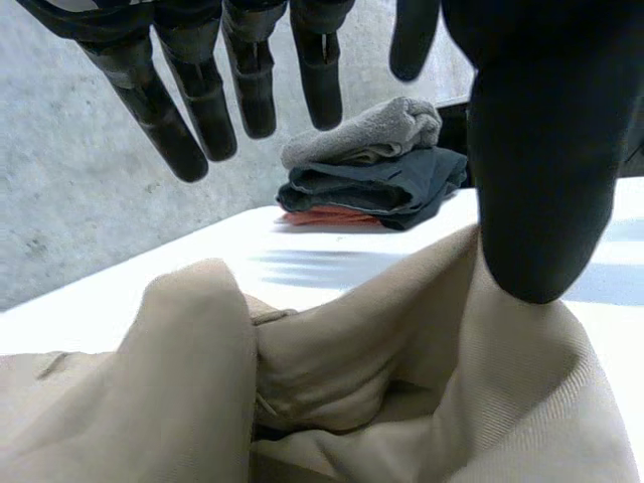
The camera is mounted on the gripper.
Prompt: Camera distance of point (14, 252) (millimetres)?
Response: roughly 558 mm

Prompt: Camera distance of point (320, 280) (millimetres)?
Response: roughly 394 mm

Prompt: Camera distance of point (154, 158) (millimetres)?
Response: roughly 733 mm

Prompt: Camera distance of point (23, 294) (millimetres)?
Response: roughly 567 mm

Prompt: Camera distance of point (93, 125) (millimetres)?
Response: roughly 643 mm

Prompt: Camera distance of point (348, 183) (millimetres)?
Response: roughly 527 mm

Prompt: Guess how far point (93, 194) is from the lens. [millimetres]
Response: roughly 643 mm

